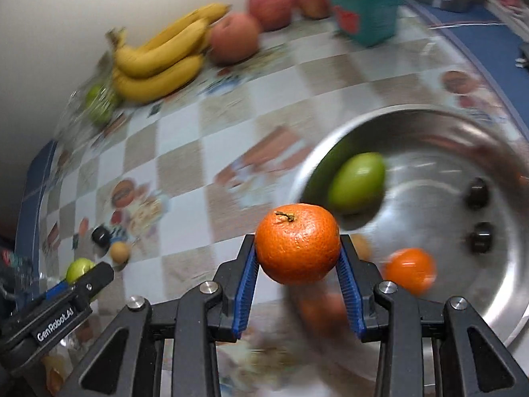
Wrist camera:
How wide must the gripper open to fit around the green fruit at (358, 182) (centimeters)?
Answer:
4.0 centimeters
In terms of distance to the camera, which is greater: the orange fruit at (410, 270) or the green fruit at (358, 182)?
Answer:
the green fruit
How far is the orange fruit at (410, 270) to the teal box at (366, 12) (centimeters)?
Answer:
26.9 centimeters
